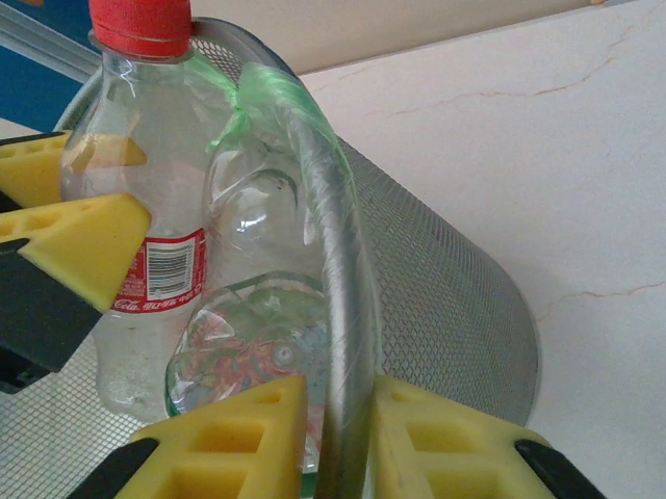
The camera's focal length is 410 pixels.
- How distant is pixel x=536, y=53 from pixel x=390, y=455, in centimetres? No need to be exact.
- Best guess: 39 cm.
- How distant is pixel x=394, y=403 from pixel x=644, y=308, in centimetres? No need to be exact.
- Best guess: 28 cm.
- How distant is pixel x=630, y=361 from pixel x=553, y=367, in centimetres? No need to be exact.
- Best guess: 5 cm.
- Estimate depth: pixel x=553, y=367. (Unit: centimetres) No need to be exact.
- 30 cm or so.
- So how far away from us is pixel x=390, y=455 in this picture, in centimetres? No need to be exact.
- Pixel x=390, y=455 sits about 6 cm away.
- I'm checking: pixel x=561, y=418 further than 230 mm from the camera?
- Yes.
